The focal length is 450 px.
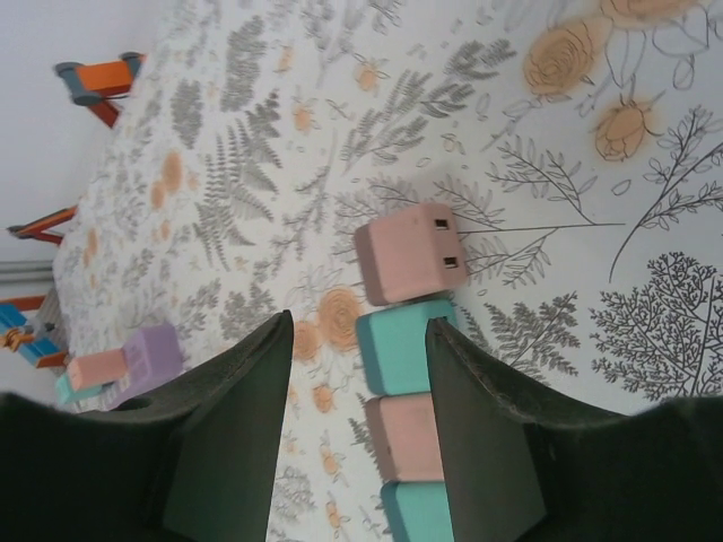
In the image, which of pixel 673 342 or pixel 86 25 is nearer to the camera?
pixel 673 342

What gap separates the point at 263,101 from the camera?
311 mm

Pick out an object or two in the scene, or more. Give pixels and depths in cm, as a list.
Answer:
- purple power strip [153, 356]: 41.3 cm

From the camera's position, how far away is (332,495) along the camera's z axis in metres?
0.29

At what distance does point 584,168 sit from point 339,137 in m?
0.14

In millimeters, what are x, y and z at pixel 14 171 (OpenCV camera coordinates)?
(-445, -125, 559)

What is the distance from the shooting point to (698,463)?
0.03m

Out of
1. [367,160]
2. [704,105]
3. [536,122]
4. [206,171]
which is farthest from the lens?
[206,171]

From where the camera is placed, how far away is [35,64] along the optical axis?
17.12 inches

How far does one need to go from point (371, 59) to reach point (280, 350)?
0.18 metres

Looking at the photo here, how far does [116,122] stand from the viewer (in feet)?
1.65

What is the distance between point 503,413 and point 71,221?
0.75m

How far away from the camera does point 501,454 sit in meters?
0.07

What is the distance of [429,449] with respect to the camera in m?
0.20

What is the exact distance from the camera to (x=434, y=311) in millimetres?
202

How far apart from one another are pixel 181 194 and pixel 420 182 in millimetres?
269

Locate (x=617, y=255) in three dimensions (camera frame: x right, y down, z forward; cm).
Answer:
(9.6, -0.5, 16.6)

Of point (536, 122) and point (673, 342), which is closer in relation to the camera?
point (673, 342)
